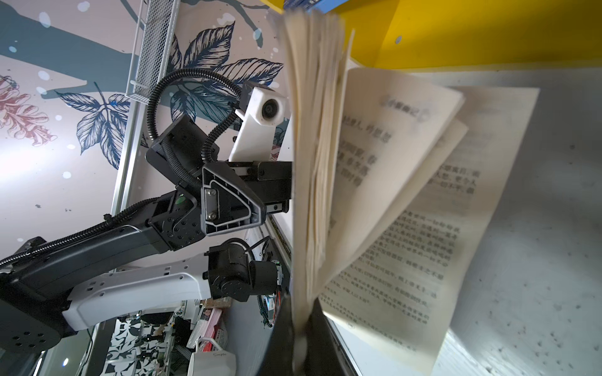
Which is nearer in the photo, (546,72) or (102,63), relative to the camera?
(546,72)

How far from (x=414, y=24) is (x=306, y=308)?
0.329 metres

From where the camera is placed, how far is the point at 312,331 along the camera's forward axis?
75 mm

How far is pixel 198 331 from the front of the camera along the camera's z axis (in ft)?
2.261

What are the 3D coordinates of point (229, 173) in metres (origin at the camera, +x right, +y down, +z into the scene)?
(-0.063, -0.009, 0.189)

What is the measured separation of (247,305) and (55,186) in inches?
22.00

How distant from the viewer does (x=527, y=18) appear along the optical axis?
0.551 ft

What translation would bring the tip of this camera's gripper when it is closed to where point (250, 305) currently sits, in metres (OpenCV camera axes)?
(-0.134, 0.256, 0.479)

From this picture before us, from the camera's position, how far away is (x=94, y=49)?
0.476m

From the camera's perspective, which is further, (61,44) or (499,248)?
(61,44)

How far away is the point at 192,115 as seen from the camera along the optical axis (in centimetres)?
58.6

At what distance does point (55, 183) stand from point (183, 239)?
0.502 m

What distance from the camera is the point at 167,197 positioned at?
316 mm

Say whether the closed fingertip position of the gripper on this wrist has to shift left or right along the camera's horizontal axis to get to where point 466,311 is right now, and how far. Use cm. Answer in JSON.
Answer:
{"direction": "right", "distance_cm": 13.8}

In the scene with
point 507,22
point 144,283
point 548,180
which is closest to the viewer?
point 548,180

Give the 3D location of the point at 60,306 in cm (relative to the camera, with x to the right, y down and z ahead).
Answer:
(-33.9, 16.1, 29.9)

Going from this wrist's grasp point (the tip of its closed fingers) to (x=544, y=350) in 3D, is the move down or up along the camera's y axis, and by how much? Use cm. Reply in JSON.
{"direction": "down", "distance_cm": 4.9}

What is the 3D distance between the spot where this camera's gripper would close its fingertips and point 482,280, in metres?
0.166

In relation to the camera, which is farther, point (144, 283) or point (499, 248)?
point (144, 283)

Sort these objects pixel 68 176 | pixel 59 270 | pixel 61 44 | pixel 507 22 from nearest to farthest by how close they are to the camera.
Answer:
1. pixel 507 22
2. pixel 59 270
3. pixel 61 44
4. pixel 68 176

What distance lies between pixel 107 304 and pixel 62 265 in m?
0.088

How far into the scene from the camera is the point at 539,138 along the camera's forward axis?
15.6 centimetres

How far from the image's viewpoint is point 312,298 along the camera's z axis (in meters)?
0.083

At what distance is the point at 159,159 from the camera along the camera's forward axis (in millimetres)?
261

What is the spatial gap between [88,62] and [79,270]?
0.459 m

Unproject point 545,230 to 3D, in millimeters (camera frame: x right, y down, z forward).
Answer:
(168, 29, 145)

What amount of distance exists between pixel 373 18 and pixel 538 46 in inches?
7.65
